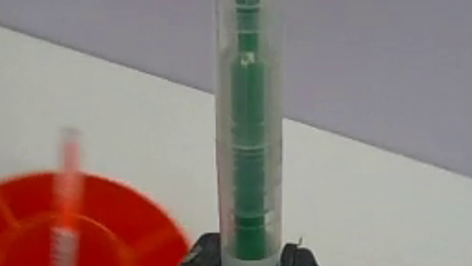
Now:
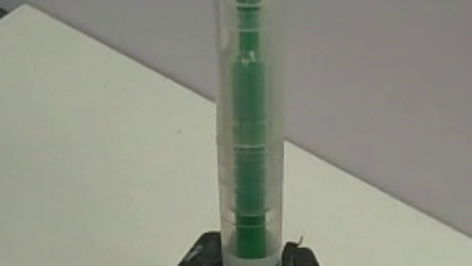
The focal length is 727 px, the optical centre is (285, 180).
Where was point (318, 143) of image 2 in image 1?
[102, 51]
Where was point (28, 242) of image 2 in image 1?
out of view
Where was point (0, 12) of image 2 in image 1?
out of view
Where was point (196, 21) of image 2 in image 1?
out of view
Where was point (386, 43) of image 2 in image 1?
out of view
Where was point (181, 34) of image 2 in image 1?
out of view
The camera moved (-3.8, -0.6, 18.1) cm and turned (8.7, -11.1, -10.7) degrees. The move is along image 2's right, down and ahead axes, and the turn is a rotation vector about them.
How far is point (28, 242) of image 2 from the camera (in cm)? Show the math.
Match in image 1: out of view, so can't triangulate
Depth ≈ 34.9 cm
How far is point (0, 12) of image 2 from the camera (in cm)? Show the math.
Match in image 1: out of view, so can't triangulate
Depth ≈ 48.2 cm
